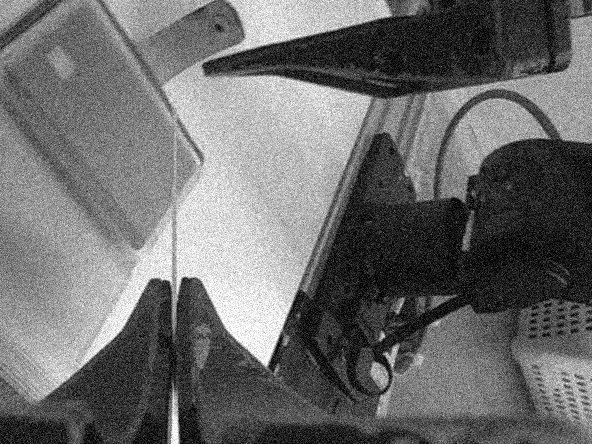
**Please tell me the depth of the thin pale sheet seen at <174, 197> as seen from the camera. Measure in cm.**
26.8 centimetres.

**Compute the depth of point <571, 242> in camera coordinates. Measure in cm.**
34.5 centimetres.

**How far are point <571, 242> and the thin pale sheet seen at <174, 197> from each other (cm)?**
20.6 centimetres.

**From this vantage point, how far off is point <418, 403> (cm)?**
49.7 centimetres.

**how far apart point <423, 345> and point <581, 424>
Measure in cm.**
32.5 centimetres.

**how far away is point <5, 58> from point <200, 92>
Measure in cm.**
12.4 centimetres.

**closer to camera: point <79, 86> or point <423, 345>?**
Point <79, 86>.

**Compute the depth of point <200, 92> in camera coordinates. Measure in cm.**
31.1 centimetres.

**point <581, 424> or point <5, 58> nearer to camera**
Point <5, 58>.

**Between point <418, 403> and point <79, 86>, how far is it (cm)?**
37.4 centimetres.

